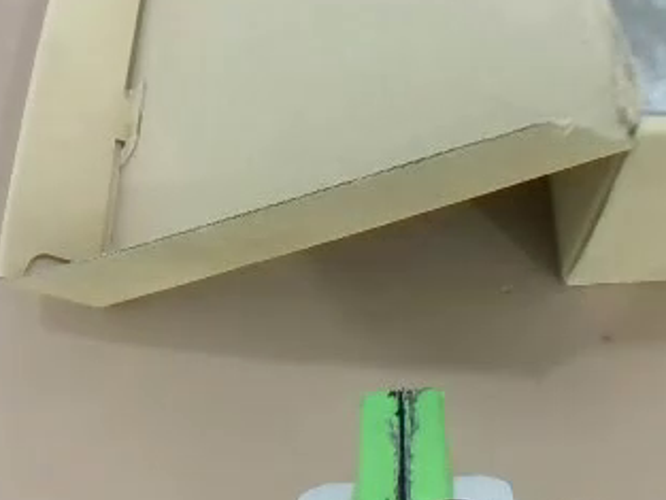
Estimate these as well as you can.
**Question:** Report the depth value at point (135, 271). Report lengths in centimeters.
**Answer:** About 23.9 cm.

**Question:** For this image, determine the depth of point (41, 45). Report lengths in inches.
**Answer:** 11.8 in, roughly.

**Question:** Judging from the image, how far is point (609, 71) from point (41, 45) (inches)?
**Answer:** About 9.3 in, straight-line.

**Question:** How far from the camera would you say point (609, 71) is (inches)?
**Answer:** Approximately 6.0 in.

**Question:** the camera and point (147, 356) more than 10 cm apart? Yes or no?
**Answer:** Yes

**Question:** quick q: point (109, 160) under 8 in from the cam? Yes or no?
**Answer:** No

